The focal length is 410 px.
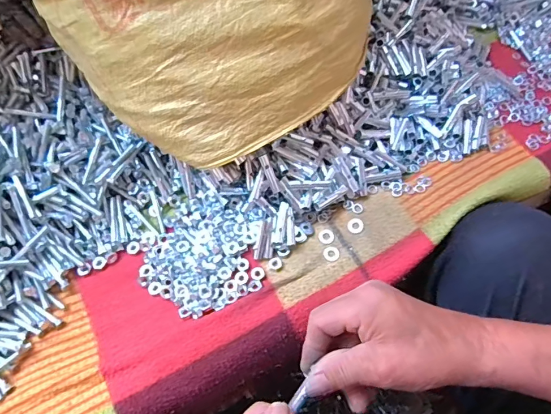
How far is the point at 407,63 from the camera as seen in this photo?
50.8 cm

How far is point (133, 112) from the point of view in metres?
0.404

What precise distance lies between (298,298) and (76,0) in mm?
342

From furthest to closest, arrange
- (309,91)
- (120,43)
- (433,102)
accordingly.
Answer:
1. (433,102)
2. (309,91)
3. (120,43)

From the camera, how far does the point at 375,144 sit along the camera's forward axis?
0.501m

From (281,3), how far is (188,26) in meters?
0.089

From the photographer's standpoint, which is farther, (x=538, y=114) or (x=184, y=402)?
(x=538, y=114)

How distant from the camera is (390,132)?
19.99 inches

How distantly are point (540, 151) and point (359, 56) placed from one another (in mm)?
251

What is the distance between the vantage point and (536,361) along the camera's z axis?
0.283 meters

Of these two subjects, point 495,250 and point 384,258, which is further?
point 384,258

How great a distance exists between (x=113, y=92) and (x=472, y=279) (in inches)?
15.58

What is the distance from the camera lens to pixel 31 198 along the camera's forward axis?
1.413ft

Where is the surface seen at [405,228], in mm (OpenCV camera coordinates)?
(145, 24, 459)

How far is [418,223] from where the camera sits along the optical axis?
46.0cm

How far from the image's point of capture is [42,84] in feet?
1.560

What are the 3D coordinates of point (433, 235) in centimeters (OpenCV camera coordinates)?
(17.3, 3.1, 45.2)

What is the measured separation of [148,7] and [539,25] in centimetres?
53.1

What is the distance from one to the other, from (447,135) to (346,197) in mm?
149

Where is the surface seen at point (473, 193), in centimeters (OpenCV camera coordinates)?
(22.4, -1.5, 46.5)

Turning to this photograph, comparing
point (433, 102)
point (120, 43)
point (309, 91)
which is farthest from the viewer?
point (433, 102)

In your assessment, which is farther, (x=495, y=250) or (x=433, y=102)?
(x=433, y=102)

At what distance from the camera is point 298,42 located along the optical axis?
397 mm
